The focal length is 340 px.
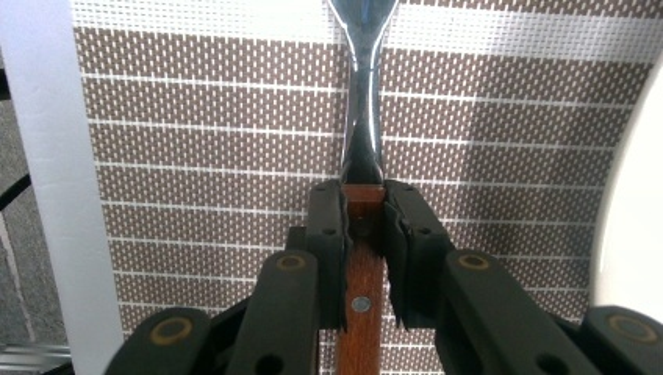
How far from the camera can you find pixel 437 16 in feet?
0.305

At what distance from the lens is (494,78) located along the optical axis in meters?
0.099

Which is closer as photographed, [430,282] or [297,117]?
[430,282]

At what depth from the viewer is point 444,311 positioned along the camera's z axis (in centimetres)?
7.0

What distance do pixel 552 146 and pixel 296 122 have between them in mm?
81

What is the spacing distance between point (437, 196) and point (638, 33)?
71mm

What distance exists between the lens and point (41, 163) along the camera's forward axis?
10.5cm

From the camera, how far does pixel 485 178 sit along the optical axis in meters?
0.110

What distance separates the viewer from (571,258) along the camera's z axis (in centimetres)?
12.1

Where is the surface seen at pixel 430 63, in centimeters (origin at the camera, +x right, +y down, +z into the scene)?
(2.9, -3.6, 9.7)

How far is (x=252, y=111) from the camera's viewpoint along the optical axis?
101 millimetres

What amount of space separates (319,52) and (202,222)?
0.217ft

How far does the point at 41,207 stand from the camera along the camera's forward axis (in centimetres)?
11.1

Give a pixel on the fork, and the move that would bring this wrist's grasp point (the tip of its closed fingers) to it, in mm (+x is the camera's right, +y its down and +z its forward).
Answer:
(363, 117), offset (-1, -23, -29)

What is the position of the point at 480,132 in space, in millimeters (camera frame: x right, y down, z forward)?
(46, -17, 104)

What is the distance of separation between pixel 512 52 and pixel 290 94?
0.213 feet

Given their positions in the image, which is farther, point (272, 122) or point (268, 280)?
point (272, 122)

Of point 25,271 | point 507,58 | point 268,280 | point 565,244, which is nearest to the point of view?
point 268,280
